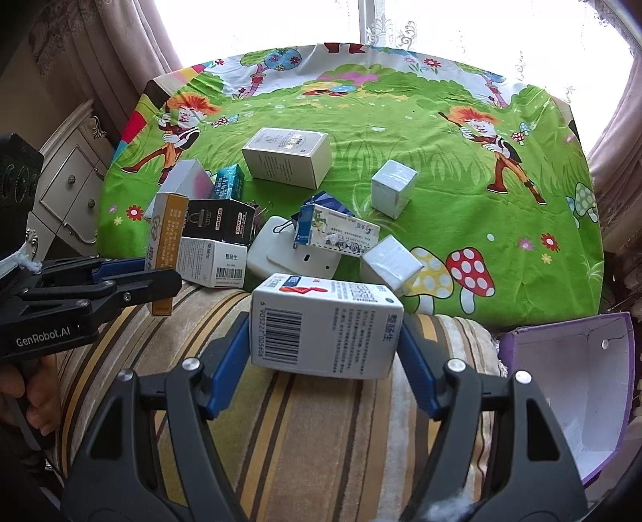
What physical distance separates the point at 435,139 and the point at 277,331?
1.198ft

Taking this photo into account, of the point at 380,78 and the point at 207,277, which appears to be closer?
the point at 207,277

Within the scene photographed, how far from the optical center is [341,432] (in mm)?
95

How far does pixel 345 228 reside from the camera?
0.667ft

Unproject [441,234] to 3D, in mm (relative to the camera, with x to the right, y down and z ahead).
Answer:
(126, -17, 246)

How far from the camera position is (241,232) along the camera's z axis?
0.219 metres

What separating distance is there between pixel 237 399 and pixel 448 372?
0.343ft

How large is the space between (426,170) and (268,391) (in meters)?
0.304

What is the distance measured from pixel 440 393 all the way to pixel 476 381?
0.013 meters

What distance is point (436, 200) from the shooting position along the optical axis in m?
0.271

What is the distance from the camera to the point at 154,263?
0.124 meters

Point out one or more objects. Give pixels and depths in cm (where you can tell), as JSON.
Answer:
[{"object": "white medicine box", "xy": [325, 329], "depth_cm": 10.3}, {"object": "white cabinet", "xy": [68, 189]}, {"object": "open purple box", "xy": [582, 382]}, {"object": "black DORMI box", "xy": [219, 225], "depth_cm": 20.1}, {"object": "large white box", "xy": [287, 157], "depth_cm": 26.0}, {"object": "green cartoon cloth", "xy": [441, 193], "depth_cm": 27.5}]

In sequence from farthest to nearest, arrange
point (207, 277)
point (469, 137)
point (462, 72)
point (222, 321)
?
1. point (462, 72)
2. point (469, 137)
3. point (207, 277)
4. point (222, 321)

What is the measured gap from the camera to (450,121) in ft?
1.191

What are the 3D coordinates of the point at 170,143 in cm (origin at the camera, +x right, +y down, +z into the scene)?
(-30.6, -21.0, 38.7)

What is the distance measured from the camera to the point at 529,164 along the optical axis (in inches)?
11.74

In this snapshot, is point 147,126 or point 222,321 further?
point 147,126

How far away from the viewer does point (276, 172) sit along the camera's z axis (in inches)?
11.30
